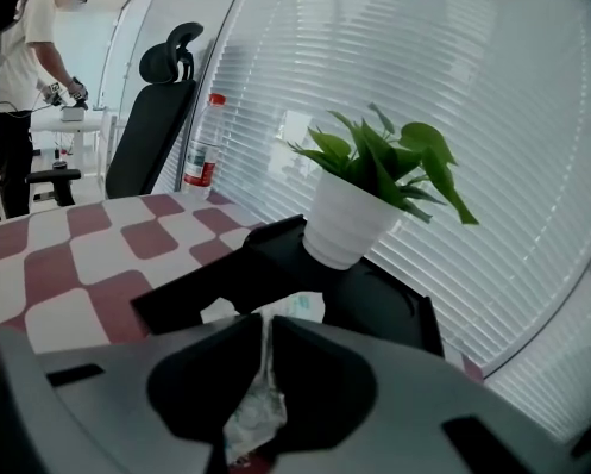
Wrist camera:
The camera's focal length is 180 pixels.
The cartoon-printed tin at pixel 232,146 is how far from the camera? can't see any cartoon-printed tin
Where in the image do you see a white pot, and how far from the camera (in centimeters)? 345,228, 18.8 cm
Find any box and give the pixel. 257,273
